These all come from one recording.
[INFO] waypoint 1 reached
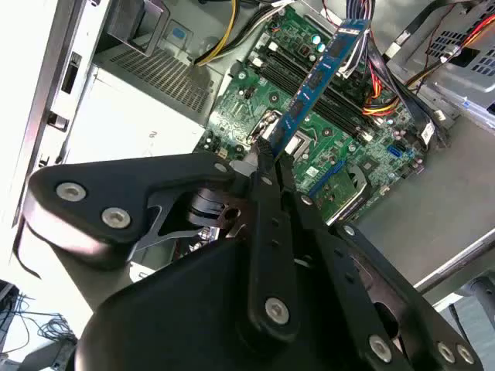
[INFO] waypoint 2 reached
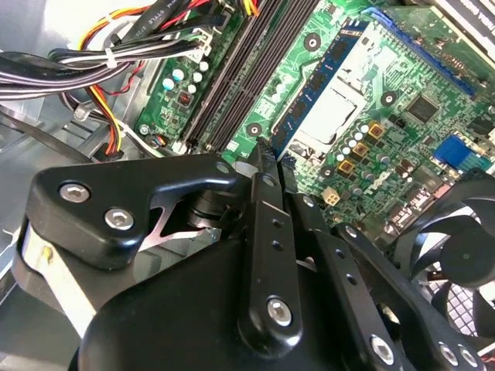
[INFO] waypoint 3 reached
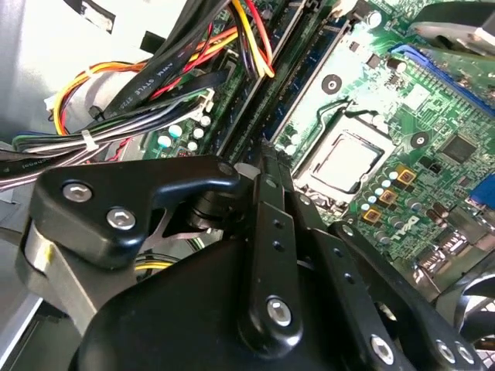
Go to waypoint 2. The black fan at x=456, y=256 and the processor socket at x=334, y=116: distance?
12.5 cm
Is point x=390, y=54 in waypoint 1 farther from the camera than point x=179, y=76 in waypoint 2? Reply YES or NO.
YES
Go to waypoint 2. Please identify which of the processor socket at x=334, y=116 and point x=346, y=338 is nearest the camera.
point x=346, y=338
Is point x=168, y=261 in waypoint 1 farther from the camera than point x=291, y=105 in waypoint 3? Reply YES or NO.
YES
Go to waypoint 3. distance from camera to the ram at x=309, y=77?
16.8 cm
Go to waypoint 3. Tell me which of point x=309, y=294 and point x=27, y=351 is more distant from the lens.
point x=27, y=351
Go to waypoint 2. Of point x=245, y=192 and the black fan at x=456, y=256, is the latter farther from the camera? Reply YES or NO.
YES
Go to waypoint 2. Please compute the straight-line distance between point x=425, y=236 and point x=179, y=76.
21.3 cm
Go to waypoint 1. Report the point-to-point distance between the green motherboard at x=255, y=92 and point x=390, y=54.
13.6 cm
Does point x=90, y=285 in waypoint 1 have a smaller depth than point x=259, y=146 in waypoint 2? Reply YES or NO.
YES
